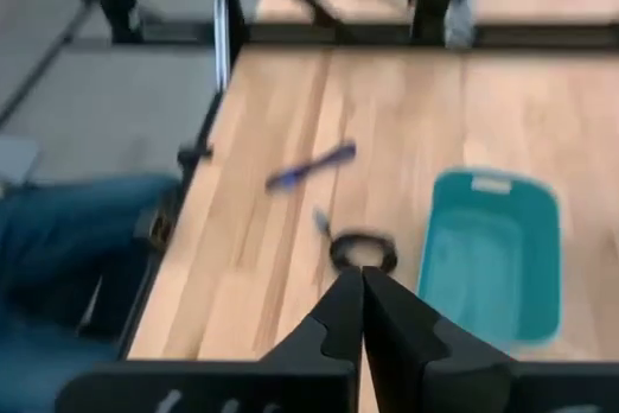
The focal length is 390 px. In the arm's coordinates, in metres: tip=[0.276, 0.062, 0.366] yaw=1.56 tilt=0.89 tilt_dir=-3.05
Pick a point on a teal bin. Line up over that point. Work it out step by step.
Teal bin: pixel (490, 262)
Spot straight below the gripper: (372, 400)
Gap right in the picture ≈ 0.159 m
Gap up in the picture ≈ 0.158 m
Picture right, in the arm's axes = (cos(yaw), sin(yaw)) = (cos(1.56), sin(1.56)) = (0.011, 1.000)
Picture up, in the arm's axes = (-sin(yaw), cos(yaw)) = (-1.000, 0.011)
Move = gap right × picture right + gap up × picture up = 0.159 × (0.011, 1.000) + 0.158 × (-1.000, 0.011) = (-0.156, 0.161) m
Goal = tip + move = (0.276, 0.062) + (-0.156, 0.161) = (0.120, 0.223) m
Length of the move = √((-0.156)² + 0.161²) = 0.224 m
Lined up to begin with (within 0.02 m)? 0.224 ≥ 0.02, so no
